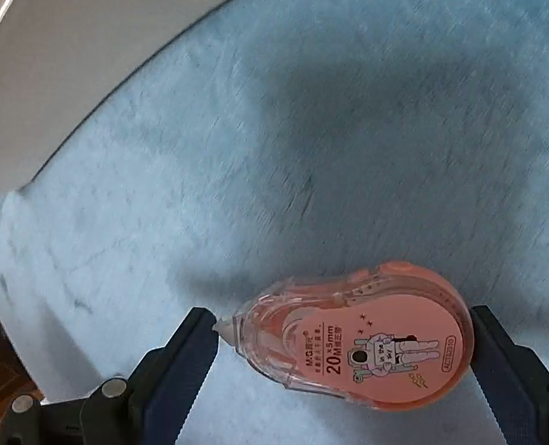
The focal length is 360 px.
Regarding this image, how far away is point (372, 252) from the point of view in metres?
0.12

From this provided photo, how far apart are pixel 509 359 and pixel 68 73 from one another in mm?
169

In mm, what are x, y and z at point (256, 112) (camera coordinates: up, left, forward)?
(37, 7, 121)

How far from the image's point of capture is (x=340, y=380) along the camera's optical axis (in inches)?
3.48

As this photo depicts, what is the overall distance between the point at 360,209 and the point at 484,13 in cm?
7.6

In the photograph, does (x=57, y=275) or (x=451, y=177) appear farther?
(x=57, y=275)

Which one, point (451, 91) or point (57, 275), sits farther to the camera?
point (57, 275)

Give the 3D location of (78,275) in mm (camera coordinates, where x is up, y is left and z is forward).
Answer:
(-31, 119, 194)

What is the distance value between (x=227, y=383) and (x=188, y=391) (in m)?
0.08

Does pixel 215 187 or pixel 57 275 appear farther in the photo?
pixel 57 275

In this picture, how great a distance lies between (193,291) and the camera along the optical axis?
15.5 centimetres

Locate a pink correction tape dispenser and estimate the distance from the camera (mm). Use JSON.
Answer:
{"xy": [366, 345], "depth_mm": 87}

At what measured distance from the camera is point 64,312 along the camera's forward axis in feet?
0.71

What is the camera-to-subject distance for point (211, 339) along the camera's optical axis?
11.2cm

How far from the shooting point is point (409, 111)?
101mm

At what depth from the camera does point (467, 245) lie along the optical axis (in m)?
0.10

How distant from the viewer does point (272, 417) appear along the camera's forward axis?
0.16m
